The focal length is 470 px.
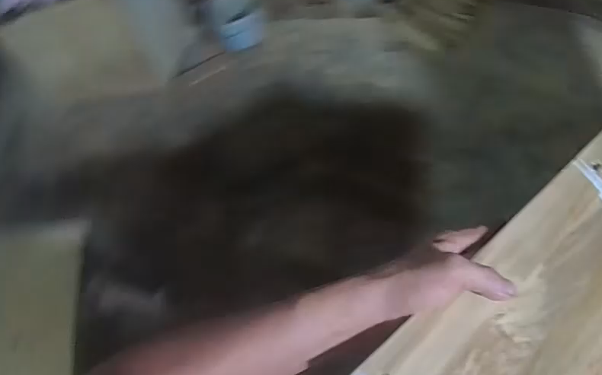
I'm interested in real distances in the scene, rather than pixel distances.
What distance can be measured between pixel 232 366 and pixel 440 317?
0.157 m

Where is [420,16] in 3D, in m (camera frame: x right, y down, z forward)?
(0.407, -0.658, 1.640)

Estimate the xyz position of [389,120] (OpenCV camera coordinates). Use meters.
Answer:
(0.279, -0.223, 1.515)

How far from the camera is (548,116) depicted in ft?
4.572

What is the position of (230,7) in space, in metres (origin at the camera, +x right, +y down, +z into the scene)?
(-0.304, -0.721, 1.766)

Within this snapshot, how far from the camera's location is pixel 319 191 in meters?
1.494

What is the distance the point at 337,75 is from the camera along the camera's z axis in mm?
1602

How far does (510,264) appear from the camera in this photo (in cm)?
35.8

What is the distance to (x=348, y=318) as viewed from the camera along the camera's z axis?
329 millimetres

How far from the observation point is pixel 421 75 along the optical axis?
1572mm

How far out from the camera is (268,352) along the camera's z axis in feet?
1.054

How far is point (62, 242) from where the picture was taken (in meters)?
0.615

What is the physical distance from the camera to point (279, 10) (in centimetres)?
172.2
